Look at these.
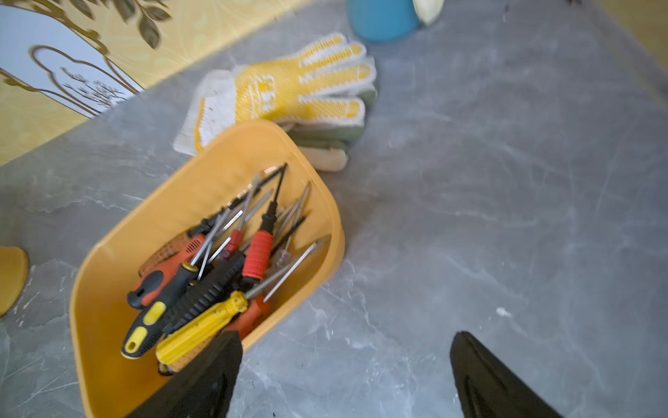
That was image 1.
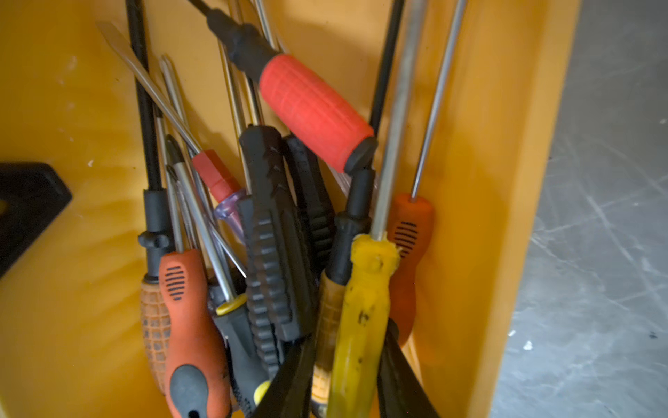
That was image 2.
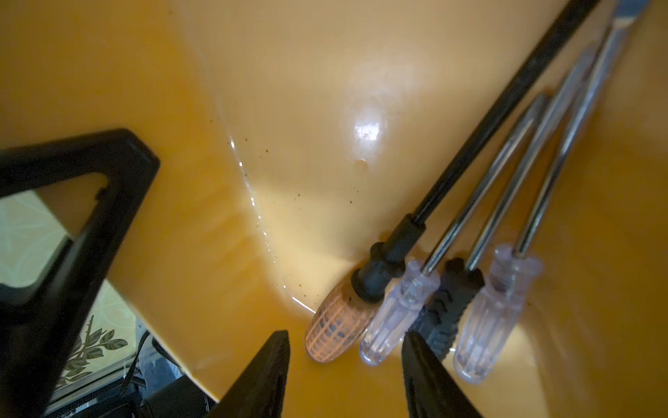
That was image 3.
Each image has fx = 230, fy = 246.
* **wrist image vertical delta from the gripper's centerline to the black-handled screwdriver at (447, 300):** Up by 1.1 centimetres.
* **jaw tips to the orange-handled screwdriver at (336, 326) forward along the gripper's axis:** 1.6 centimetres.
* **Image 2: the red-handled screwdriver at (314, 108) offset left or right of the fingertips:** Left by 0.9 centimetres.
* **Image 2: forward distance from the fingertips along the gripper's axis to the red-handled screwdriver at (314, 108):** 2.1 centimetres.
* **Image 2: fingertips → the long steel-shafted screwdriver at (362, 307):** 3.2 centimetres.
